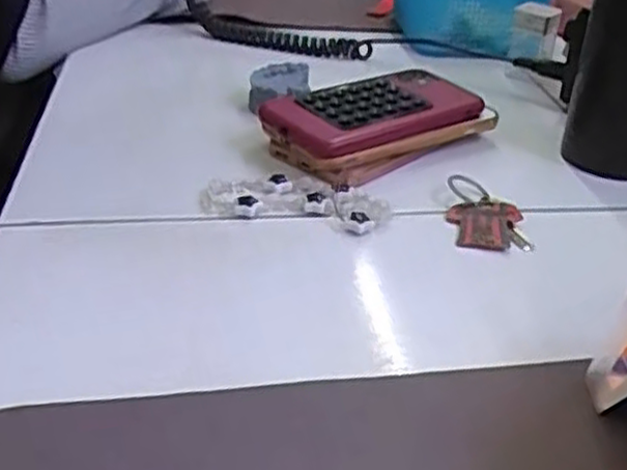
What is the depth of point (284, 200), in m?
0.460
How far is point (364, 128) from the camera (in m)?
0.528
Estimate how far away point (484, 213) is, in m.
0.465
